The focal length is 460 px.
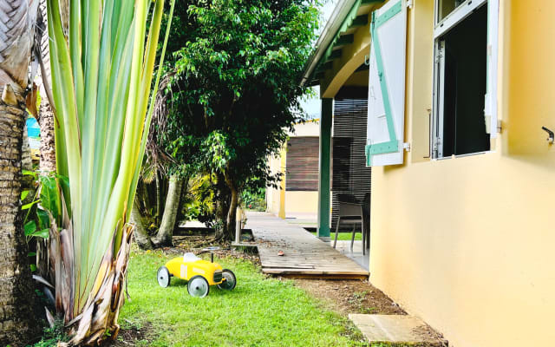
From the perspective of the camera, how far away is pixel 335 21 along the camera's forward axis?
5324mm

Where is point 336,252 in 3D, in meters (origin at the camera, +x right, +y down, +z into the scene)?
(0.80, 1.08, 6.36)

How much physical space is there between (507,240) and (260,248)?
14.2 feet

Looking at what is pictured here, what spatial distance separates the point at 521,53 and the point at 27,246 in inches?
109

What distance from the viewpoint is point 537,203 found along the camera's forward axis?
228 cm

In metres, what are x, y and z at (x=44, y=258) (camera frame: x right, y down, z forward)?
(-1.31, 0.48, 2.62)

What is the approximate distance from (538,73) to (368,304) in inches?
100

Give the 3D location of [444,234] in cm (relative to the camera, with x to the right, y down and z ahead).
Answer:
(118, 43, 329)

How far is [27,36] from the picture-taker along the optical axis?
233cm

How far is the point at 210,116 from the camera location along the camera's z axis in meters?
6.87

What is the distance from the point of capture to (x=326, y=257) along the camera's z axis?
5.99 metres

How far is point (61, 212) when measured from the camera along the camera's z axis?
103 inches

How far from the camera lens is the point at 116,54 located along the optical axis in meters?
2.66

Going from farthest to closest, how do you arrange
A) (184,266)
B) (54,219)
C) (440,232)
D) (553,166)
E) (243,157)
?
(243,157)
(184,266)
(440,232)
(54,219)
(553,166)

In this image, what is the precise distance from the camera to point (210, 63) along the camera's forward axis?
19.8 feet

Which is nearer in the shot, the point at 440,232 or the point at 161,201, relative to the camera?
the point at 440,232

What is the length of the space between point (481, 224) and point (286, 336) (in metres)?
1.49

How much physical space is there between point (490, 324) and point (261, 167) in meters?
5.14

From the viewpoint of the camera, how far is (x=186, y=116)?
675cm

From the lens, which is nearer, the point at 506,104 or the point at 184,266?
the point at 506,104

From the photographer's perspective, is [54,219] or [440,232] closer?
[54,219]

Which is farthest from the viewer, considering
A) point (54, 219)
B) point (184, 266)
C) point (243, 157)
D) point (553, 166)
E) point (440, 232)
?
point (243, 157)

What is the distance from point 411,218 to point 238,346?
72.4 inches
